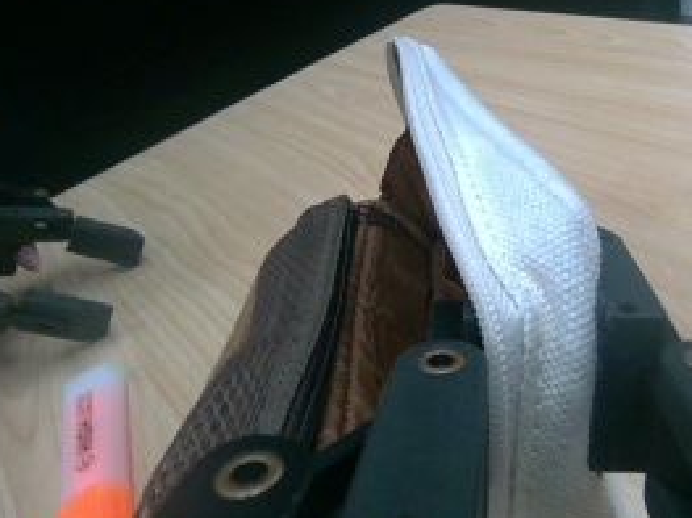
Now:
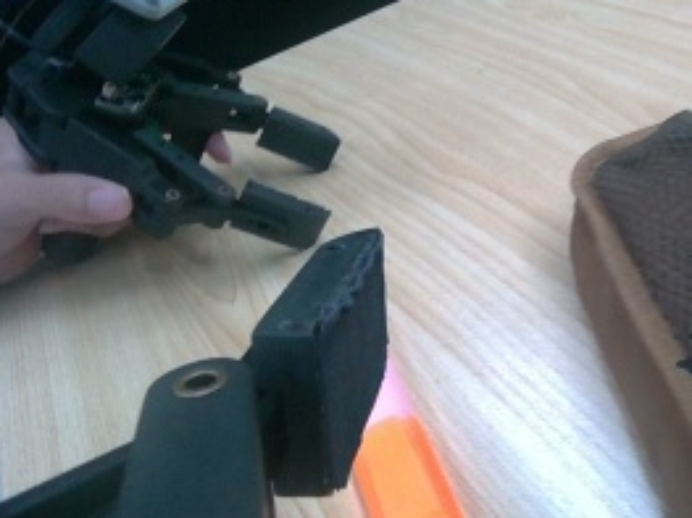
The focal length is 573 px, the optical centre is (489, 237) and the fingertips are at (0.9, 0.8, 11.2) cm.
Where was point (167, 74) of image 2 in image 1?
out of view
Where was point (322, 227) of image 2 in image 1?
[108, 320]
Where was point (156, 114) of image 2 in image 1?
out of view
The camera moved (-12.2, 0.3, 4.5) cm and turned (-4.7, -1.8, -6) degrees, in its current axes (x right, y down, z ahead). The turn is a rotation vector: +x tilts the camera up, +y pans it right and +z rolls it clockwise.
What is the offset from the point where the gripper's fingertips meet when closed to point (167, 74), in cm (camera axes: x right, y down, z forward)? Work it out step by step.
Same point in image 1: out of view, so can't triangulate
Depth ≈ 27.1 cm
Right of the camera ≈ -15.4 cm
Down from the camera ≈ -7.8 cm
Offset = (right, down, depth) − fingertips = (-15.4, -7.8, 27.1) − (0.9, 0.8, 11.2) = (-16.3, -8.6, 15.9) cm
Between the fingers? no
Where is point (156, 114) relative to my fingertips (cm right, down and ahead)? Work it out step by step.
Same point in image 1: out of view, so can't triangulate
Depth ≈ 26.7 cm
Right of the camera ≈ -15.7 cm
Down from the camera ≈ -5.8 cm
Offset = (right, down, depth) − fingertips = (-15.7, -5.8, 26.7) − (0.9, 0.8, 11.2) = (-16.6, -6.6, 15.5) cm
Between the fingers? no
